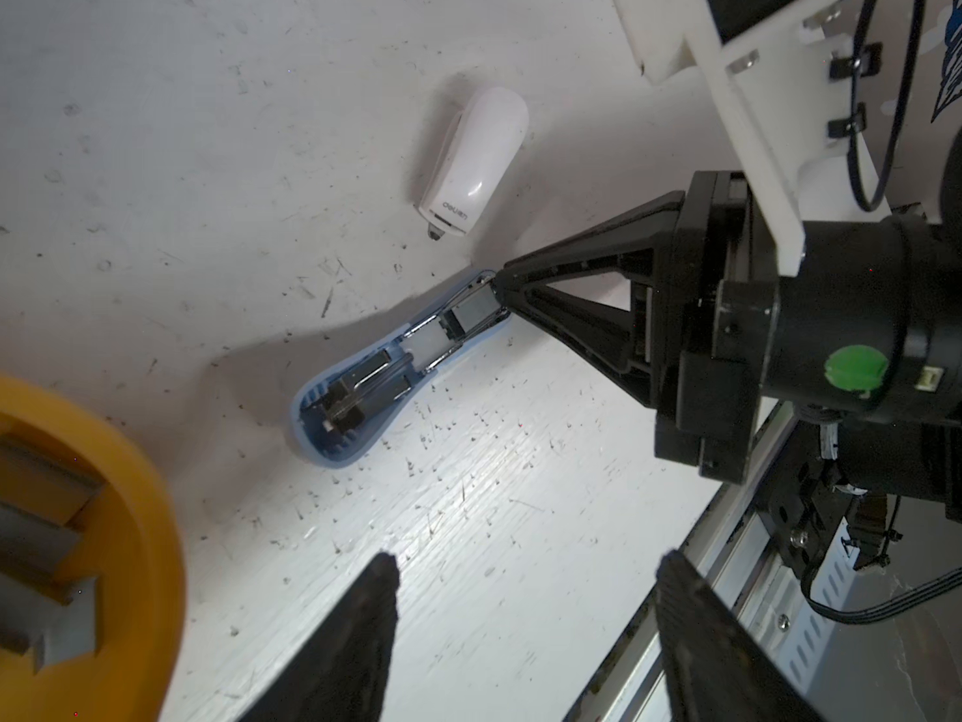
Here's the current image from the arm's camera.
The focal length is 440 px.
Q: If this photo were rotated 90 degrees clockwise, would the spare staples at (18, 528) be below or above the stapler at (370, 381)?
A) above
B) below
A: A
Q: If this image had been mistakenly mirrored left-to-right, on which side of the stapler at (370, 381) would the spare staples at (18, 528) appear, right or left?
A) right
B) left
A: A
